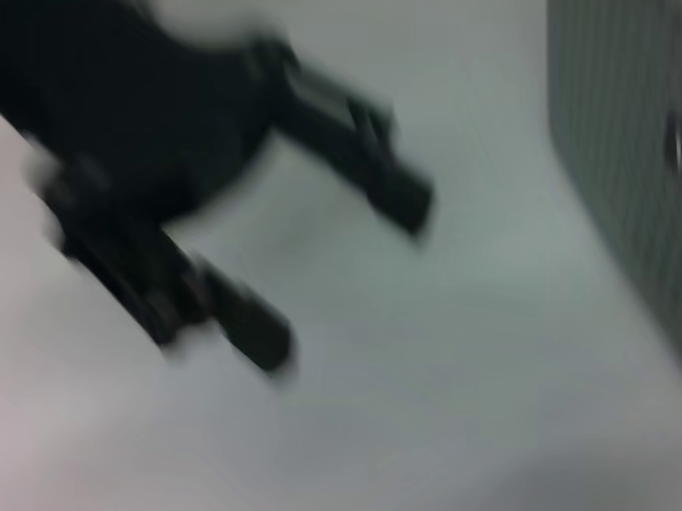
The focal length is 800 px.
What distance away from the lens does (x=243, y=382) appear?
35.0 centimetres

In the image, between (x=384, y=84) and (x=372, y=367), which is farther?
(x=384, y=84)

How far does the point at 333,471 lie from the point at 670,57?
0.194 m

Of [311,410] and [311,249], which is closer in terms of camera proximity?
[311,410]

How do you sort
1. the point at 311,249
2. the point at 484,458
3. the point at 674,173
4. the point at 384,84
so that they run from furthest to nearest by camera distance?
the point at 384,84 → the point at 311,249 → the point at 484,458 → the point at 674,173

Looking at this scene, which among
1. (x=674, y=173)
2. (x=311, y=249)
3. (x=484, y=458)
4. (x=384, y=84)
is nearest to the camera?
(x=674, y=173)

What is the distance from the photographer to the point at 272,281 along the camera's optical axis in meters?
0.378

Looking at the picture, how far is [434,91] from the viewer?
430 mm

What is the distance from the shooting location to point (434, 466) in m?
0.313

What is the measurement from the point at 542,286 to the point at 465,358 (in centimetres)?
4.8

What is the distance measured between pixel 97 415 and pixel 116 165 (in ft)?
0.562

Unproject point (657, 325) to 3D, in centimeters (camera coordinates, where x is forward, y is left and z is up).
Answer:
(32.8, -13.0, -2.9)

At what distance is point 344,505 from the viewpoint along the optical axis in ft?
1.021

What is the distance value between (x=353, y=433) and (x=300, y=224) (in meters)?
0.113

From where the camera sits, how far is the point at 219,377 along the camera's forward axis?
13.92 inches

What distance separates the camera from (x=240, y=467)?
0.328 meters

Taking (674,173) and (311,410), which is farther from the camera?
(311,410)

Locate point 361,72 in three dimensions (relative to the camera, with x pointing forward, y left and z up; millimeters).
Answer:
(449, -12, 102)

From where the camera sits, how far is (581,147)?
351 millimetres

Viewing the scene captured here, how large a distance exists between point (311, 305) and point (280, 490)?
0.278 feet

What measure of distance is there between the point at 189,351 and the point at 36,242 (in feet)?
0.372

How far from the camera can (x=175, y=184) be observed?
8.55 inches

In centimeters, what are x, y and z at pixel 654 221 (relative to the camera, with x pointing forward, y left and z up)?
(30.0, -11.8, 1.3)
